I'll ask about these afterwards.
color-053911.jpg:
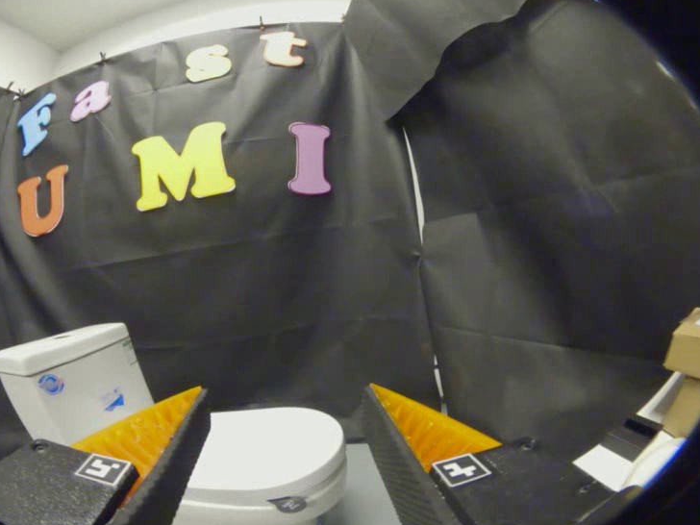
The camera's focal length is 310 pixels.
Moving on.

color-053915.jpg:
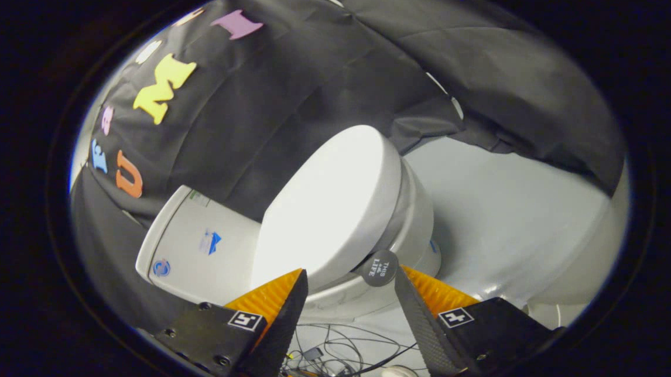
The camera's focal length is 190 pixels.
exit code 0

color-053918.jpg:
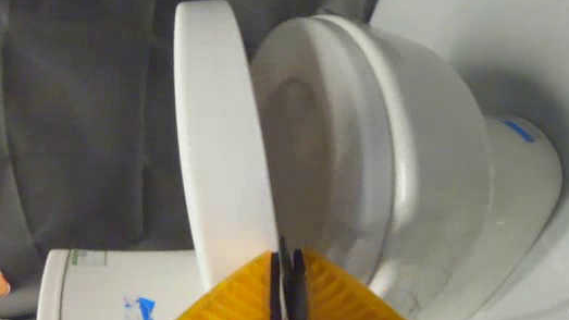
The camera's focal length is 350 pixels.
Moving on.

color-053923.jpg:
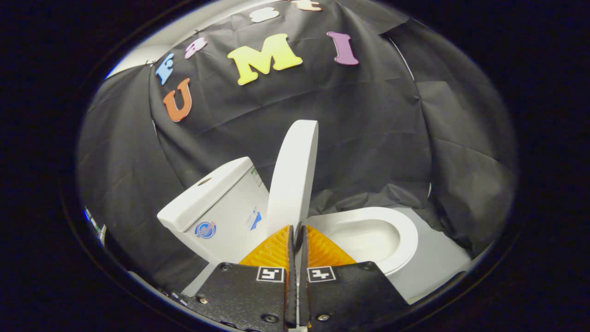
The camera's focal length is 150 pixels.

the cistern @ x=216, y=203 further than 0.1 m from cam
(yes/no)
yes

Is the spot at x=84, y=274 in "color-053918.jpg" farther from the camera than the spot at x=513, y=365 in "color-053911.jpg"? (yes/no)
no

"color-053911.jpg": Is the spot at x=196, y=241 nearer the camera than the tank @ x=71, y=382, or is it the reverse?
the tank @ x=71, y=382

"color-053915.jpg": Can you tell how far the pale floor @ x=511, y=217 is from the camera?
0.338 m

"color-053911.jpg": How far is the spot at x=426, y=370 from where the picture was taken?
1.126 m

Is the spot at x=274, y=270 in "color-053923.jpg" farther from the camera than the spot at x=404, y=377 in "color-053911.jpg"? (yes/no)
no

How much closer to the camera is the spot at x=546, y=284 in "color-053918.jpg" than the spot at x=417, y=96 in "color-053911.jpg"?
0.533 m

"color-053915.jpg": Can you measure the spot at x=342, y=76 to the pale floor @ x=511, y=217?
0.917 m

